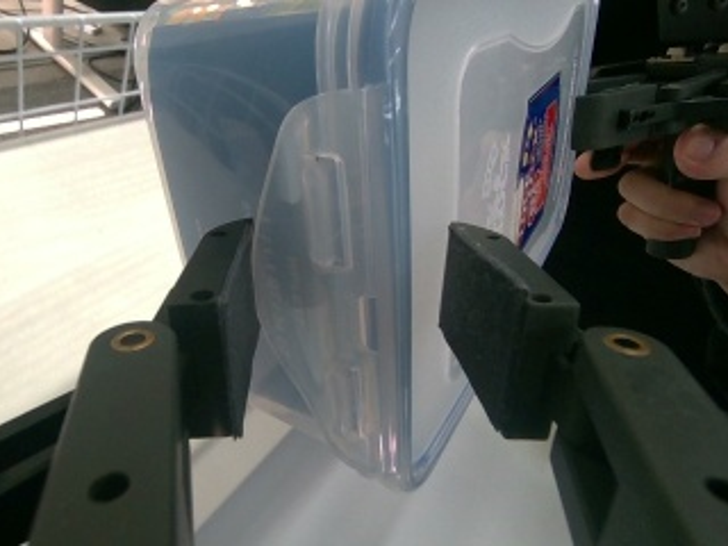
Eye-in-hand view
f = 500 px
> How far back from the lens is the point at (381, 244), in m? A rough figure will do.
About 0.12 m.
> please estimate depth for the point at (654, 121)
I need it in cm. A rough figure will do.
About 23 cm.
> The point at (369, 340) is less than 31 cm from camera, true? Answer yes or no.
Yes.
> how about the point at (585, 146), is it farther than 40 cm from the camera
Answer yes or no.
No.
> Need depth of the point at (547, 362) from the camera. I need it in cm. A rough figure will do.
About 9 cm.
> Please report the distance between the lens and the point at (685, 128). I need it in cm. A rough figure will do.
About 24 cm.
